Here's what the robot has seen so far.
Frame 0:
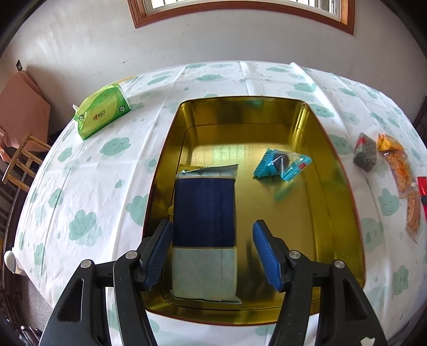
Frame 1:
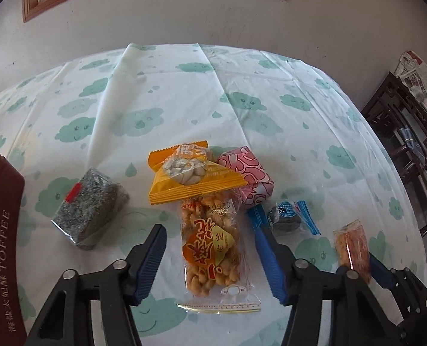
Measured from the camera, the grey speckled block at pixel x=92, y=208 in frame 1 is 11.0 cm away.
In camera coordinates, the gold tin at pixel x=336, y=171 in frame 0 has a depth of 13.0 cm.
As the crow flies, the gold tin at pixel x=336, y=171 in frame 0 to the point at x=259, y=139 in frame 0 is 11.4 cm.
